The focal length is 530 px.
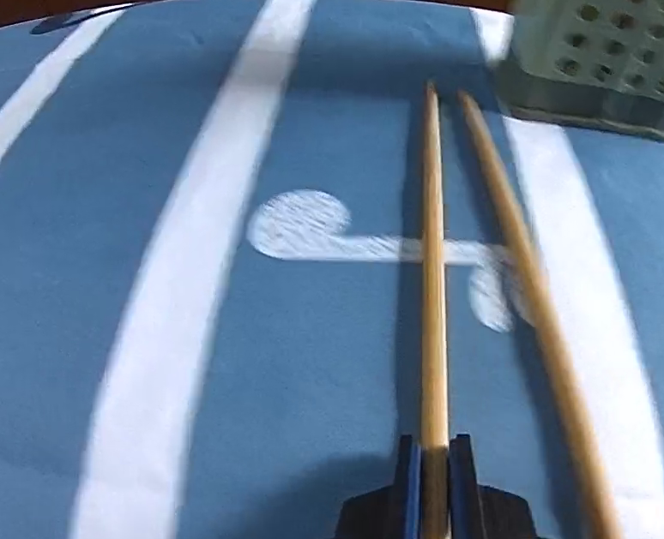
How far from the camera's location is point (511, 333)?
0.153m

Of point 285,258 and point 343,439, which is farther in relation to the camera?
point 285,258

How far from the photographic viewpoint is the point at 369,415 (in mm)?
136

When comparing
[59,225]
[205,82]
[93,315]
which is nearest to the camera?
[93,315]

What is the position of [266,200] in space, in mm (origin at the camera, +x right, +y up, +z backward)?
(-24, 25, -191)

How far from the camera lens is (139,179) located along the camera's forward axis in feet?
0.657

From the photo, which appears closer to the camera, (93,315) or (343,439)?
(343,439)

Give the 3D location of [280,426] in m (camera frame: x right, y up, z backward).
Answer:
(-0.014, -0.041, -0.134)

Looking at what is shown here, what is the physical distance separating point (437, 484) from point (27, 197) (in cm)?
19.3

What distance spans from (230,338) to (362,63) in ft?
0.567

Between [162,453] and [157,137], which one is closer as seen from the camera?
[162,453]

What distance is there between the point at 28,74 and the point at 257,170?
19.5 centimetres

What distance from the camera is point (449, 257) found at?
0.173m

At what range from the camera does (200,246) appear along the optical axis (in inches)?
6.92

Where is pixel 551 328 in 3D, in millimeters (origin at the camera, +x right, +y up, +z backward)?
(67, -18, -150)

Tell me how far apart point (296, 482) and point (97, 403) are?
0.062 m

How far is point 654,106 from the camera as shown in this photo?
0.220m

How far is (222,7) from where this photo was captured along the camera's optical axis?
314 millimetres

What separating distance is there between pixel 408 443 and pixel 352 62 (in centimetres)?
20.8

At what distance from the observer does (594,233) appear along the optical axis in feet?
0.602

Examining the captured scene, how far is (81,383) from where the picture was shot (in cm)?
14.2

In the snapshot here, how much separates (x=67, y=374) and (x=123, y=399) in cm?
2.2

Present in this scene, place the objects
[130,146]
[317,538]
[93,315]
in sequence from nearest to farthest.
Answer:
[317,538]
[93,315]
[130,146]
